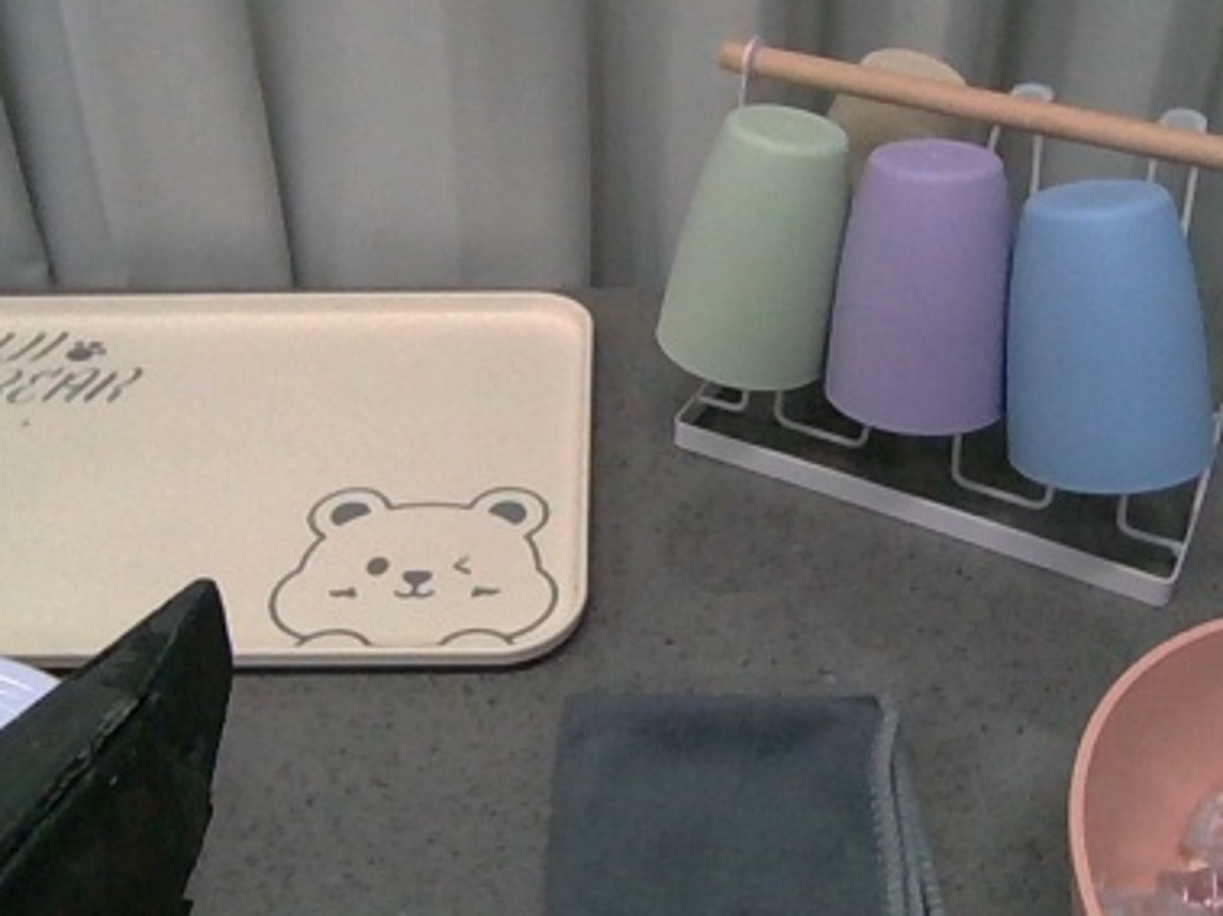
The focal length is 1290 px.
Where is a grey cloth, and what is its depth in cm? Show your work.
Position in the image: (743, 904)
Opposite edges: (546, 877), (934, 881)
Span in pixels = √((934 - 546)² + (881 - 877)²) = 388 px
Physical span ≈ 12.2 cm
Depth = focal length × physical span / span in pixels = 1290 × 12.2 / 388 = 40.6 cm
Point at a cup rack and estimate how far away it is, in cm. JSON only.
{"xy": [960, 488], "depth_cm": 56.9}
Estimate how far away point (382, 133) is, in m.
0.70
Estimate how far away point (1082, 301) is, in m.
0.47
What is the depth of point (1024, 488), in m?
0.56
